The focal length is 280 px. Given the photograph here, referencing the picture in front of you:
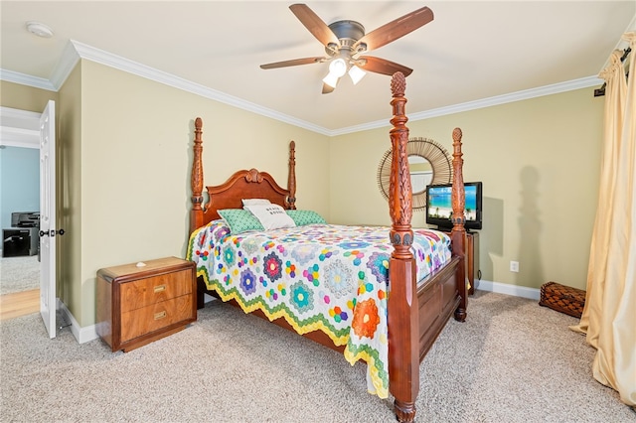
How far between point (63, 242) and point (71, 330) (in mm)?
871

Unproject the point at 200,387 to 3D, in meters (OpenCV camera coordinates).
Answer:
(-0.74, 1.11, 1.75)

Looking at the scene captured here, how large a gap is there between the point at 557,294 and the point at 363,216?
2.62 metres

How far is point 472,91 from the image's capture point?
10.7 ft

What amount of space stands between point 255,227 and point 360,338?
177 centimetres

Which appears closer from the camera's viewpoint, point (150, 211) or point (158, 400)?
point (158, 400)

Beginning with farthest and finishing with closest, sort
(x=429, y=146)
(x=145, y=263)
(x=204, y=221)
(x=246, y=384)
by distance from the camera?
(x=429, y=146)
(x=204, y=221)
(x=145, y=263)
(x=246, y=384)

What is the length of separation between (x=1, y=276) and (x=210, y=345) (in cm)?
439

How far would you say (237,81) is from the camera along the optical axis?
299 cm

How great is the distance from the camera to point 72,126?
2.52 metres

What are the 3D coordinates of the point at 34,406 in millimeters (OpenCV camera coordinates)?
(-1615, 1112, 1578)

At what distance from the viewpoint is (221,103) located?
11.0ft

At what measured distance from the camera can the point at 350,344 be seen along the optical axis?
5.21 ft

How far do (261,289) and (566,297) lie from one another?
3.01 m

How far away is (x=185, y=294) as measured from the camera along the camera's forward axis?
251 centimetres

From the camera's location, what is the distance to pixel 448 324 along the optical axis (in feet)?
8.51

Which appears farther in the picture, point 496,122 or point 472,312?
point 496,122

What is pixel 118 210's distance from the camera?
2.53 meters

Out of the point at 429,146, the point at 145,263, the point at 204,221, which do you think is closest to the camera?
the point at 145,263

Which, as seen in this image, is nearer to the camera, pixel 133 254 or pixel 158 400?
pixel 158 400

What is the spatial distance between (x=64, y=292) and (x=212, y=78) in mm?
2658

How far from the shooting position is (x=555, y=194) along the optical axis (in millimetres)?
3141

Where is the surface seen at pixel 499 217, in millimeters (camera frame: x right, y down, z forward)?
(2279, 81, 3482)
